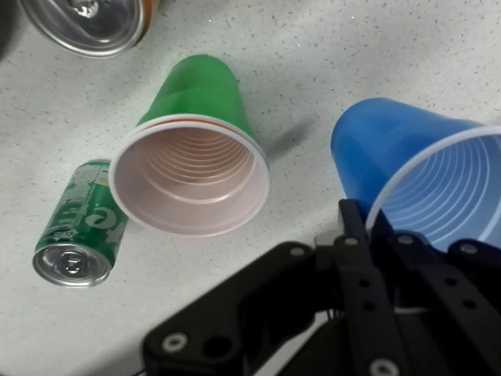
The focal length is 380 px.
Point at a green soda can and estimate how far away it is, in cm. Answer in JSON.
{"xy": [87, 209], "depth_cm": 30.3}
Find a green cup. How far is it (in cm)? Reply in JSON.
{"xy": [202, 89], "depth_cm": 23.2}
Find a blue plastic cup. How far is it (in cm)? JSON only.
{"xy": [395, 141], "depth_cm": 15.5}
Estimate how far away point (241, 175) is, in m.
0.25
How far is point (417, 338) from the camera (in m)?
0.09
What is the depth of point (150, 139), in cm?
24.1
